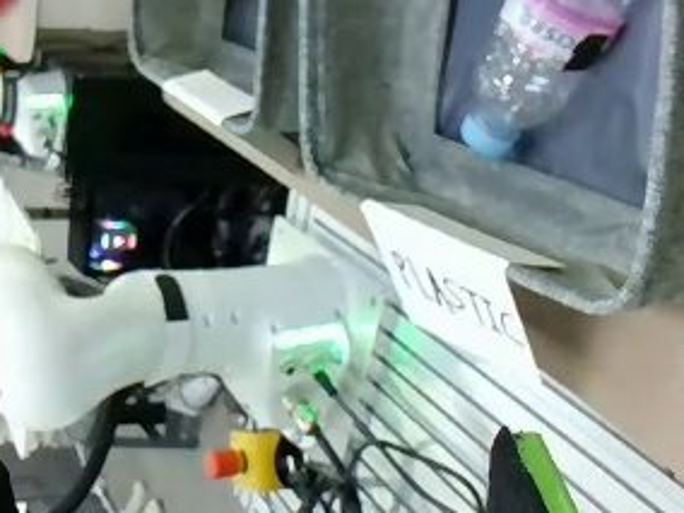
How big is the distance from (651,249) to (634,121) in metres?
0.123

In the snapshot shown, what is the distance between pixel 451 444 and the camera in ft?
2.654

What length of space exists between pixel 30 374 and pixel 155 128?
1310mm

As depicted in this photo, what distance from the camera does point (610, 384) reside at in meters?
0.483

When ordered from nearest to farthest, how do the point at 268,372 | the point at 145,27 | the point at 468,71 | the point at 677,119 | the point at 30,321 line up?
the point at 677,119, the point at 468,71, the point at 30,321, the point at 145,27, the point at 268,372

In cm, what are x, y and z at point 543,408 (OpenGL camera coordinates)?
(16.9, -12.4, -71.2)

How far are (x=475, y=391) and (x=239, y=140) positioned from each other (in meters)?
0.305

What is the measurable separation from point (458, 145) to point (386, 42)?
0.087 meters

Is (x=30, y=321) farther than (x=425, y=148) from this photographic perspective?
Yes

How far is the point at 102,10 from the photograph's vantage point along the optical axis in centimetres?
185.5

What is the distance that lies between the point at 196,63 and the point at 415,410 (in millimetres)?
411

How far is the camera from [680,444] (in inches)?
17.35

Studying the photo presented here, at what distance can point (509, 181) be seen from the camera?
1.771ft

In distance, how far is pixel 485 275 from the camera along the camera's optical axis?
1.488 ft

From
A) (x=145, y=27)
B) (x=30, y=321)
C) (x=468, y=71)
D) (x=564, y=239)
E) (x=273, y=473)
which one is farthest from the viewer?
(x=273, y=473)

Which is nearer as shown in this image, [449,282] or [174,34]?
[449,282]

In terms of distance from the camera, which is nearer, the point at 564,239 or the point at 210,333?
the point at 564,239

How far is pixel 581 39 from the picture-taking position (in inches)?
17.68

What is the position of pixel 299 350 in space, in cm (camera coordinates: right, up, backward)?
(-4.3, -9.8, -91.5)

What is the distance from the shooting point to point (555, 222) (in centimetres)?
50.5

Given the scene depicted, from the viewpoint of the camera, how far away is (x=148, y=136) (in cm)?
196.9

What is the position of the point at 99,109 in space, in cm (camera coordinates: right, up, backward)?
(-52.4, 32.4, -185.1)

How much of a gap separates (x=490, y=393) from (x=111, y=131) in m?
1.368
